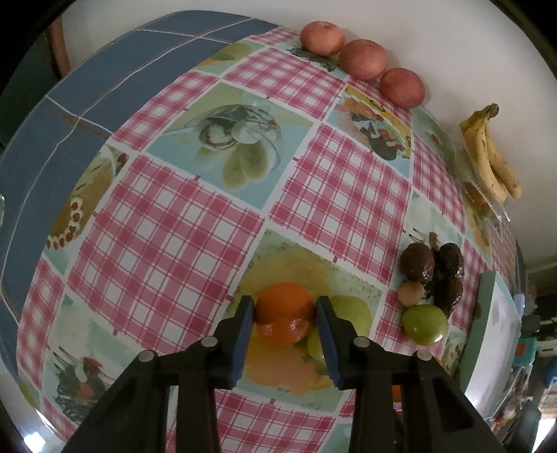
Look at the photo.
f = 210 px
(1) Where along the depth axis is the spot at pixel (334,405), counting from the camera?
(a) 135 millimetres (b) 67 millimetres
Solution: (a) 135 millimetres
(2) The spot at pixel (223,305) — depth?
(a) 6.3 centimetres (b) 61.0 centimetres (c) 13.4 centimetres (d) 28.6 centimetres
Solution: (c) 13.4 centimetres
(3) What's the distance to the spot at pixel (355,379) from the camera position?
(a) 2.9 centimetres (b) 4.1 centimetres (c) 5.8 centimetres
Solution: (c) 5.8 centimetres
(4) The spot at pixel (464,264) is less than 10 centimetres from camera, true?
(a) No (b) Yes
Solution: (a) No
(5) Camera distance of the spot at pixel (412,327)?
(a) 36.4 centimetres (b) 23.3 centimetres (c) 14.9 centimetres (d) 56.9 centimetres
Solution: (c) 14.9 centimetres
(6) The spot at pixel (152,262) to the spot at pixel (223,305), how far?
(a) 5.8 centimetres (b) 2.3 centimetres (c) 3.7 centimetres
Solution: (a) 5.8 centimetres
